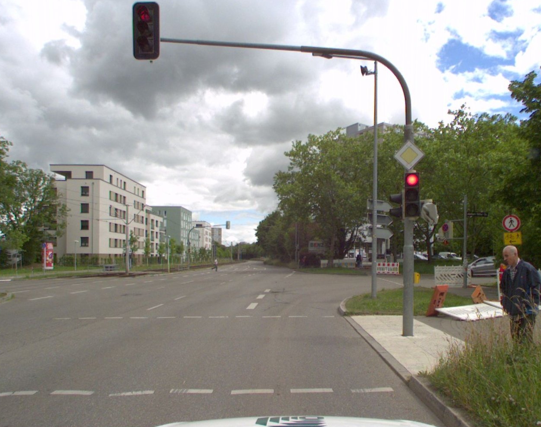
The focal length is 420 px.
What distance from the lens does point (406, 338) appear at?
7.33 m

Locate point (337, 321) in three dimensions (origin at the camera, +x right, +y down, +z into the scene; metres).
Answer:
(1.64, 2.58, 9.82)

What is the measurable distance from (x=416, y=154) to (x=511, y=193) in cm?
1021

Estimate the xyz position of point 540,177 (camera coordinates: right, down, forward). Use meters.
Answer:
(9.82, -1.27, 15.05)

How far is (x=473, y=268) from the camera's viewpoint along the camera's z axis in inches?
1249

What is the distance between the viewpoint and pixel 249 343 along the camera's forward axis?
749cm

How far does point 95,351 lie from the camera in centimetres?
702

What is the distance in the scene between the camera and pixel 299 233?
59096mm

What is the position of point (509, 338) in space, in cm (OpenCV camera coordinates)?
(245, 126, 407)

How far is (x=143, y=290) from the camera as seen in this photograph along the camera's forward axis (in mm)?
20493

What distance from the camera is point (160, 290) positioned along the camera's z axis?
20543 mm

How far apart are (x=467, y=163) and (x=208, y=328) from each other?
28592 millimetres

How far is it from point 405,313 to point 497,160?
12223 mm

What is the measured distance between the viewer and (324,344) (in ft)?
23.8

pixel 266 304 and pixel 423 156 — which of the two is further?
pixel 266 304

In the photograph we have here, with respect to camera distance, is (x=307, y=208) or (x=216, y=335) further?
(x=307, y=208)

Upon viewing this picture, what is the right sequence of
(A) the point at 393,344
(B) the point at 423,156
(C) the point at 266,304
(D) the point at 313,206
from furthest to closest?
(D) the point at 313,206 → (C) the point at 266,304 → (B) the point at 423,156 → (A) the point at 393,344

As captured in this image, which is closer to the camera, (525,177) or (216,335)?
(216,335)

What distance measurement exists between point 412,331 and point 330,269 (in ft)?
119

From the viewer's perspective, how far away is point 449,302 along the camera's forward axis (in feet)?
39.4

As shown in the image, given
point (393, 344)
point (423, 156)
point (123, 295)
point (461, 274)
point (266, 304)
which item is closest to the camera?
point (393, 344)

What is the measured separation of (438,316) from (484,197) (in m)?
8.64

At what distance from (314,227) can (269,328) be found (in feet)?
135
